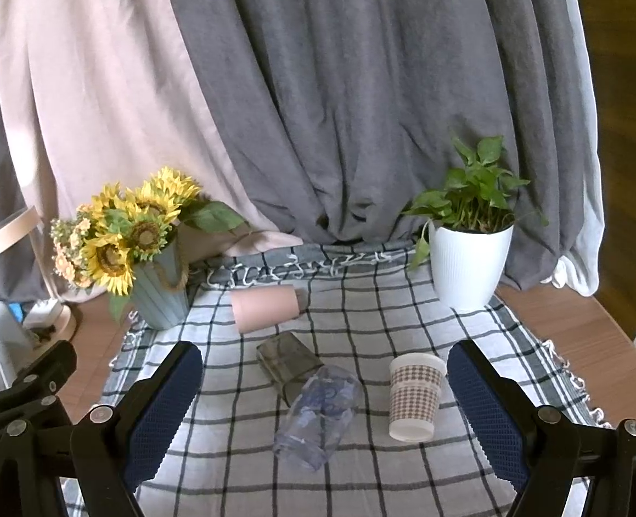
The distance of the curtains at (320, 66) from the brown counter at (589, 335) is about 64 centimeters.
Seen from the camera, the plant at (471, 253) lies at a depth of 46 centimeters.
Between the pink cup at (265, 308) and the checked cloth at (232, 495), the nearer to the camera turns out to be the checked cloth.
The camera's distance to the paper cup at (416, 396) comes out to 35 centimeters.
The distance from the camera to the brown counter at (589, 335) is 42 centimeters.
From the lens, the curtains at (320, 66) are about 51 centimeters away.
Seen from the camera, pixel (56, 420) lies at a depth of 9 centimeters.
